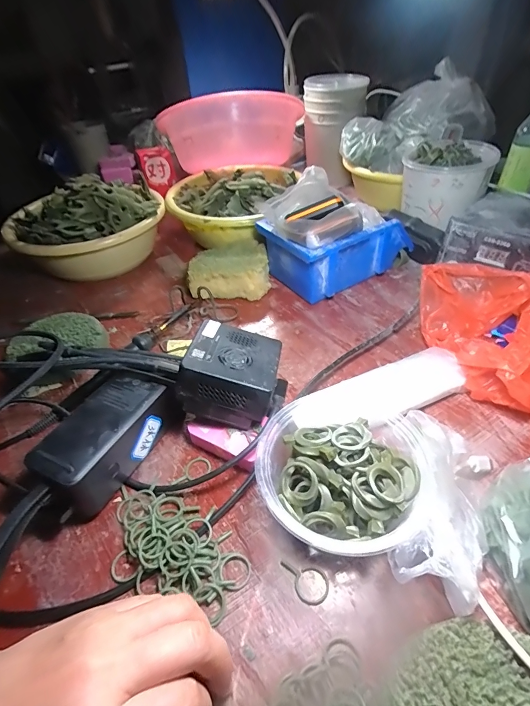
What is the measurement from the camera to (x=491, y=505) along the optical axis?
0.247m

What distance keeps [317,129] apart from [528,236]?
0.488 meters

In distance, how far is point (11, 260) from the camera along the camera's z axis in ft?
1.828

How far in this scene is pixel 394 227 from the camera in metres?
0.470

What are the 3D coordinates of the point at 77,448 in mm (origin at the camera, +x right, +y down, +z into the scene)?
(-139, 71, 271)

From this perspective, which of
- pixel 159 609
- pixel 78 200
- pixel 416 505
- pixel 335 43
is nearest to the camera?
pixel 159 609

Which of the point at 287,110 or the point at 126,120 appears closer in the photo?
the point at 287,110

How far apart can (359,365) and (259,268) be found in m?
0.179

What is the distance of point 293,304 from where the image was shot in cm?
48.1

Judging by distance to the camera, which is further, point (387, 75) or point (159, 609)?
point (387, 75)

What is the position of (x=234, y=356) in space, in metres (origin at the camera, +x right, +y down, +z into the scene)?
(-0.025, 0.003, 0.306)

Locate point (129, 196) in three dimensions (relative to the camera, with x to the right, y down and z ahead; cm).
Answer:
(-19.2, -22.3, 52.0)

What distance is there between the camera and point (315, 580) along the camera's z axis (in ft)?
0.810

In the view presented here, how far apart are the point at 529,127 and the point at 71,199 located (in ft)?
2.084

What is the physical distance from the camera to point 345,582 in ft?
0.810

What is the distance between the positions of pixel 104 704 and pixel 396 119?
821 millimetres

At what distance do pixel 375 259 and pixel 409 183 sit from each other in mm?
123

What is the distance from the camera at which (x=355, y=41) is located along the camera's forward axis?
0.922 m

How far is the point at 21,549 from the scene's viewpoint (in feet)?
0.900

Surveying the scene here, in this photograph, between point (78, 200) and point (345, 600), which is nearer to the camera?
point (345, 600)

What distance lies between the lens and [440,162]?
0.477 meters

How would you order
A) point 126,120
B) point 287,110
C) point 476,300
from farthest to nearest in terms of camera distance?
point 126,120, point 287,110, point 476,300

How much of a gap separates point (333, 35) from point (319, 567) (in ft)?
3.617
